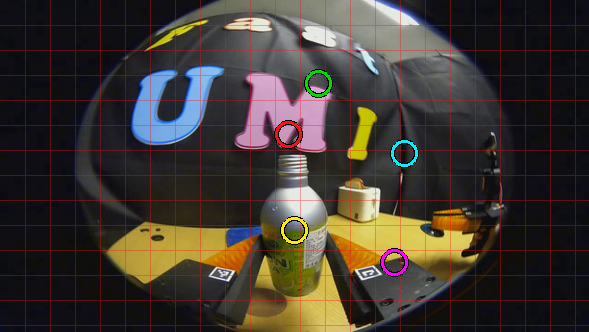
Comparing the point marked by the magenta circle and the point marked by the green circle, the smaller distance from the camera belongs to the point marked by the magenta circle.
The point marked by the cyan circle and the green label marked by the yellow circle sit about 1090 mm from each other.
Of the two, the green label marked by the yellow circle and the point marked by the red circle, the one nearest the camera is the green label marked by the yellow circle.
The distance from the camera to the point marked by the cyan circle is 855 mm.
